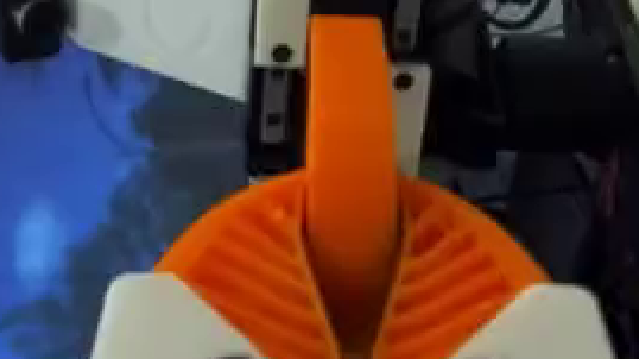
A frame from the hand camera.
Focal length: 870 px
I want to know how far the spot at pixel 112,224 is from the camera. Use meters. ~2.69 m
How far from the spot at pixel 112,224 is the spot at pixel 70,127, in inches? ~16 in
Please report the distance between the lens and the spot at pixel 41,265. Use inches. ~103 in
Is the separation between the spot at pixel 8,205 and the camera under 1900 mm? no
